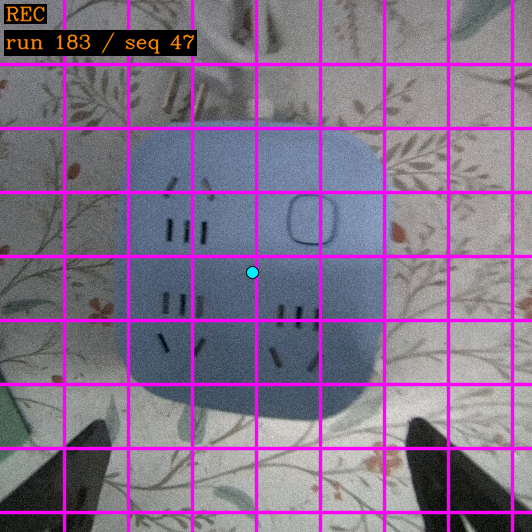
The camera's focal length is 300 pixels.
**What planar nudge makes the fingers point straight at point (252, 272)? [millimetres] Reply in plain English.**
Depth aside, aligning with point (252, 272) needs a move of 0 mm left and 38 mm up.

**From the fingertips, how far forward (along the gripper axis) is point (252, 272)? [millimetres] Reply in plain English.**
Counting only the direction the gripper points, point (252, 272) is ahead of the jaw tips by 33 mm.

